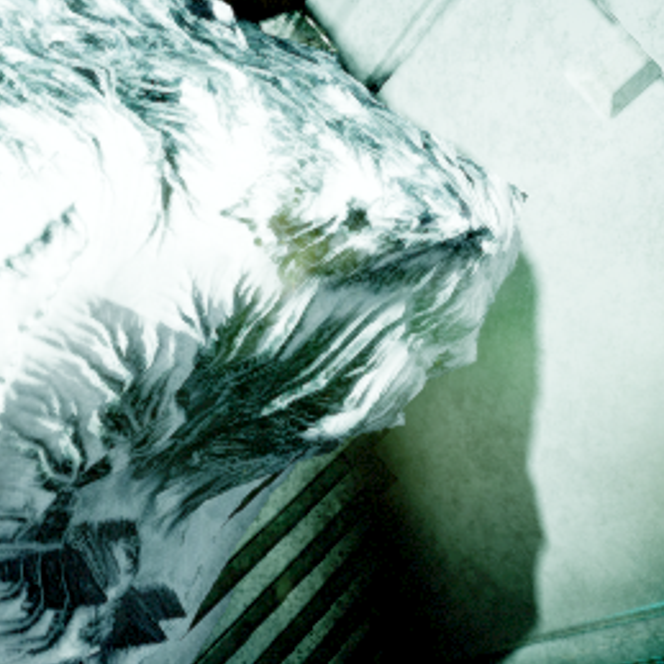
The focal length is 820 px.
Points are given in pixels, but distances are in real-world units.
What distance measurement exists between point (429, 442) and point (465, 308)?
148 cm

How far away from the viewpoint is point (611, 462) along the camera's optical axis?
2.20 meters

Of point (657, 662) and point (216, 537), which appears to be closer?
point (216, 537)

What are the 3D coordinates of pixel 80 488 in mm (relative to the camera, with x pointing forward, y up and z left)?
(1072, -189, 308)

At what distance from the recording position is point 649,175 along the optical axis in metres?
1.71

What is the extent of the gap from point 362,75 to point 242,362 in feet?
4.02

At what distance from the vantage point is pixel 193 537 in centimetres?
203

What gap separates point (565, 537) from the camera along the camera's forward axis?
8.12ft

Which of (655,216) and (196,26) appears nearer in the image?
(196,26)

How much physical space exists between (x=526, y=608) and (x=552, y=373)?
3.31 feet

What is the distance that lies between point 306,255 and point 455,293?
292mm

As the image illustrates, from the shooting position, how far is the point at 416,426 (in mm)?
2668

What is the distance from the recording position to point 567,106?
175 centimetres

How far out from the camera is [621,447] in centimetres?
215

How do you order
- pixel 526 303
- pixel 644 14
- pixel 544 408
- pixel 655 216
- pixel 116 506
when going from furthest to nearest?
pixel 544 408 → pixel 526 303 → pixel 655 216 → pixel 644 14 → pixel 116 506

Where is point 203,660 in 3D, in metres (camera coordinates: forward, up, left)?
(2.37, -0.88, 0.34)

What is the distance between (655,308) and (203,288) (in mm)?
1288

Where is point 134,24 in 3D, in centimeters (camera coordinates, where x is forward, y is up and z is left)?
(117, 45, 28)

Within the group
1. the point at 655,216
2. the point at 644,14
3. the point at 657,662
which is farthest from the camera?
the point at 657,662

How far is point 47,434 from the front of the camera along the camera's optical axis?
0.82 m

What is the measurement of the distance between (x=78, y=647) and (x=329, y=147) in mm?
637

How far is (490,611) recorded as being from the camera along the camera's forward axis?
2.92m

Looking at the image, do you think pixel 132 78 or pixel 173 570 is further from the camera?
pixel 173 570
